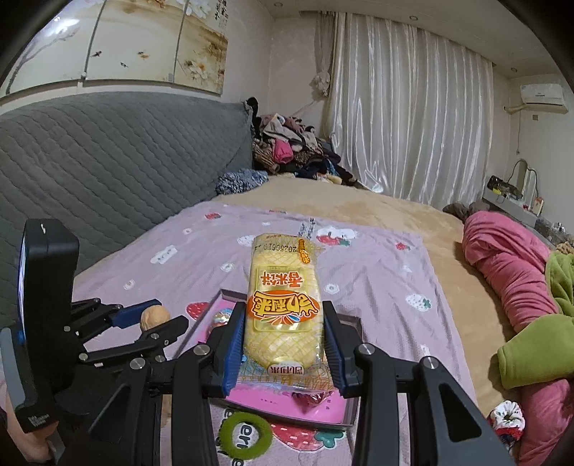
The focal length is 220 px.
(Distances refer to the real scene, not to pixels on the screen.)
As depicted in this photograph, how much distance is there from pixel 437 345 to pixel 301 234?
1.791 ft

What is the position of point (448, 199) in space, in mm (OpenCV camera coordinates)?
(2053, -643, 2150)

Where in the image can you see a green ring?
[245,436]

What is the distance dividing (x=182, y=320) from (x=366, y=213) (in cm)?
102.5

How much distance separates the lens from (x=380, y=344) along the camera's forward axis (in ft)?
1.234

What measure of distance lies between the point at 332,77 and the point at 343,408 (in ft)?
8.995

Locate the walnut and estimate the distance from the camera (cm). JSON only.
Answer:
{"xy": [153, 317], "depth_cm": 16.3}

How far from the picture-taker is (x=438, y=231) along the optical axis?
3.028 feet

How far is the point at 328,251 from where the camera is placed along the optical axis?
66.6 cm

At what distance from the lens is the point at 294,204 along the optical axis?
1063 mm

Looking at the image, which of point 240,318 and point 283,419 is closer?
point 240,318

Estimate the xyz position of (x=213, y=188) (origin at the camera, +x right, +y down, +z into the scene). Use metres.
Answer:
(-0.406, -0.359, 1.182)

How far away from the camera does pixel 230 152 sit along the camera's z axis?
4.281 feet

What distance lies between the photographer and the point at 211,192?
3.834ft

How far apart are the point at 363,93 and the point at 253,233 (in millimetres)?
2204

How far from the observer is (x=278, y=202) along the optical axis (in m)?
1.061

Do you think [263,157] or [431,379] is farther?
[263,157]

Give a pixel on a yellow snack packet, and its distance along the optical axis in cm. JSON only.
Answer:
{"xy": [281, 305], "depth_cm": 10.7}

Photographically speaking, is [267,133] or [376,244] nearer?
[376,244]

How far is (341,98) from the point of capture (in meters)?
1.945

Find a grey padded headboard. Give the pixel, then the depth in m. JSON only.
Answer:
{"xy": [107, 161], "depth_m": 0.530}
